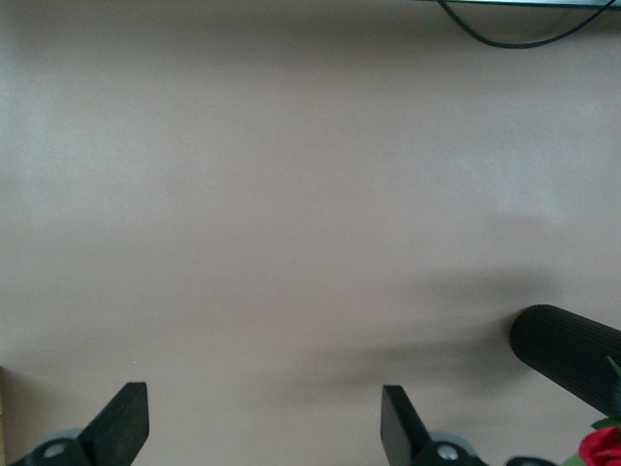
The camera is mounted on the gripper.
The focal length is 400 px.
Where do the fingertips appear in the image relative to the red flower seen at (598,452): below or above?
In the image, the fingertips are above the red flower seen at (598,452).
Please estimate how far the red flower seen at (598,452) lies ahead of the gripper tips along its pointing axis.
12.9cm more.
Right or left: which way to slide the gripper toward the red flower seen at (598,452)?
I'm going with right.
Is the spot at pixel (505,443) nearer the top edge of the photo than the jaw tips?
No.
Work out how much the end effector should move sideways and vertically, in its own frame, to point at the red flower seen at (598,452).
It's 24.9cm right and 11.5cm down in the gripper's frame.
